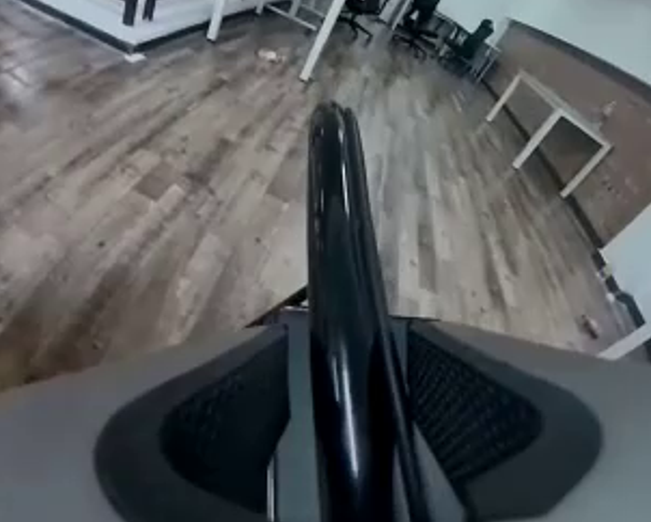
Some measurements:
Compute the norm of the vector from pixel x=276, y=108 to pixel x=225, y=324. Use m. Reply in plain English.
Straight line: 1.22 m.
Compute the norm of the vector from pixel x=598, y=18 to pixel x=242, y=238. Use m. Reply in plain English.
Straight line: 4.68 m.
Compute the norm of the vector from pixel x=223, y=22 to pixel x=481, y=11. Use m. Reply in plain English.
Straight line: 5.01 m.
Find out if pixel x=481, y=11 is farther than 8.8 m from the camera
No.
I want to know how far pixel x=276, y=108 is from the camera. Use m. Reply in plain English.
Approximately 1.62 m.
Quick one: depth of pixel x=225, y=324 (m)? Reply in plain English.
Close to 0.90 m.
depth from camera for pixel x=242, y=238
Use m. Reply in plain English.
I'd estimate 1.08 m.
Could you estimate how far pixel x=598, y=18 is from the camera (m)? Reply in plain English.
2.40 m.
